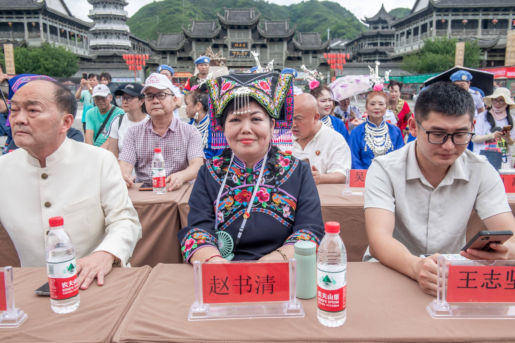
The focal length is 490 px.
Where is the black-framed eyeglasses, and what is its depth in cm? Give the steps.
Location: (445, 135)
Opposite edges: (417, 124), (471, 138)
Span in pixels = sqrt((471 - 417)**2 + (138 - 124)**2) = 56 px
Actual span ~ 16.4 cm
Distance from the camera = focal length * actual span / span in pixels = 490 * 16.4 / 56 = 143.5 cm
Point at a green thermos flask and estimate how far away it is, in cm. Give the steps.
Location: (306, 269)
Opposite edges: (305, 240), (307, 298)
Span in pixels = sqrt((307 - 305)**2 + (298 - 240)**2) = 58 px
Actual span ~ 14.1 cm
Distance from the camera = focal length * actual span / span in pixels = 490 * 14.1 / 58 = 119.1 cm
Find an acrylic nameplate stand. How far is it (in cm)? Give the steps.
Location: (245, 307)
Opposite edges: (195, 299), (295, 294)
Span in pixels = sqrt((295 - 195)**2 + (299 - 294)**2) = 100 px
Actual span ~ 23.5 cm
Distance from the camera = focal length * actual span / span in pixels = 490 * 23.5 / 100 = 115.2 cm
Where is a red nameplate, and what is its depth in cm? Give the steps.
Location: (245, 282)
Opposite edges: (203, 283), (288, 282)
Span in pixels = sqrt((288 - 203)**2 + (283 - 282)**2) = 85 px
Actual span ~ 20.2 cm
Distance from the camera = focal length * actual span / span in pixels = 490 * 20.2 / 85 = 116.4 cm
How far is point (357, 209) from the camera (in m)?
2.126
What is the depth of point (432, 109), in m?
1.454
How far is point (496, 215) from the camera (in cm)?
151.0
